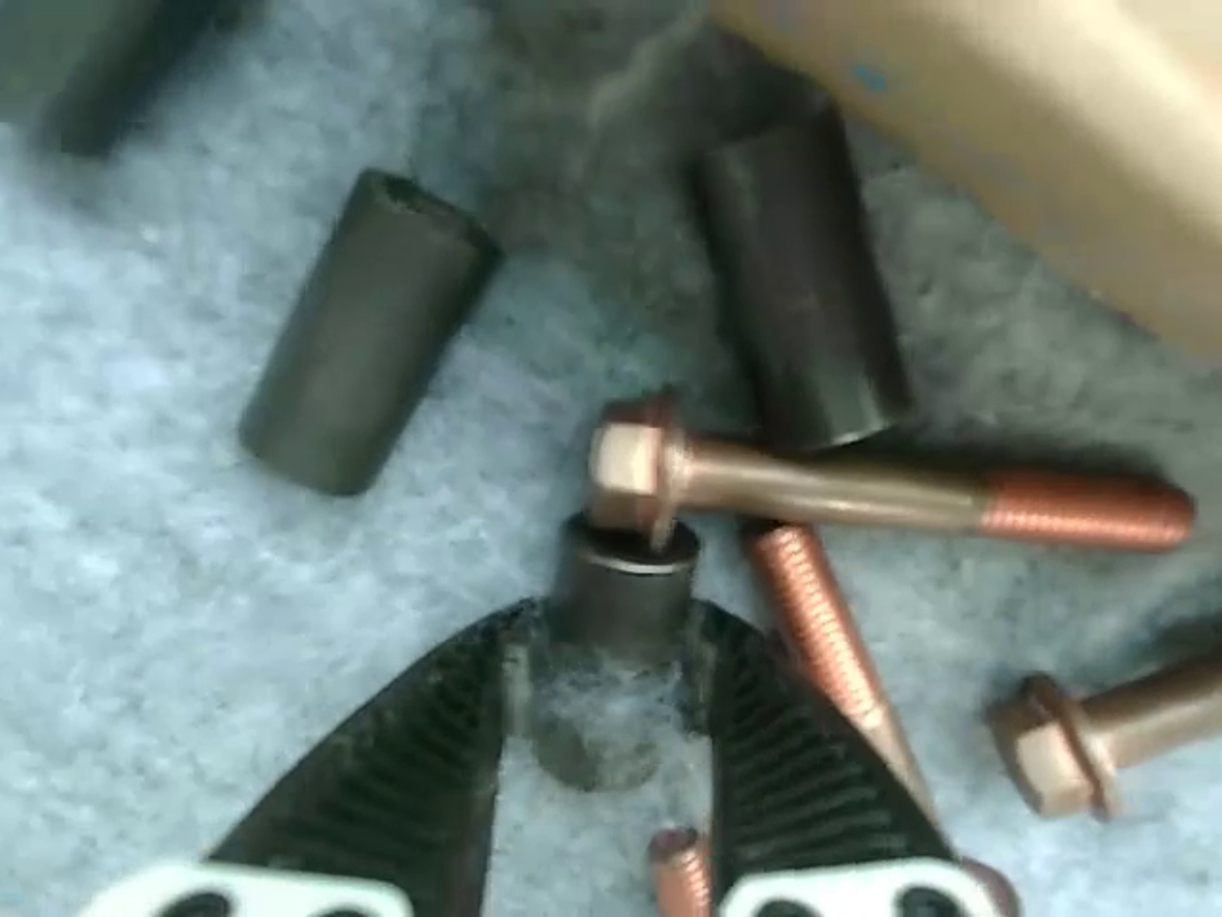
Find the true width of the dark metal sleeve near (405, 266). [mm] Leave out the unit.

16

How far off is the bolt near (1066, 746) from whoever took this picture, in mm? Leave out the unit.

109

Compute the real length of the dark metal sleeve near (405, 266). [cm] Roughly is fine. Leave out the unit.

3

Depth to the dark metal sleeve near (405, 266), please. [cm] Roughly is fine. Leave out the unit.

9

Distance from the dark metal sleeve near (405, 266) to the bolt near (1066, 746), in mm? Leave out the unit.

98

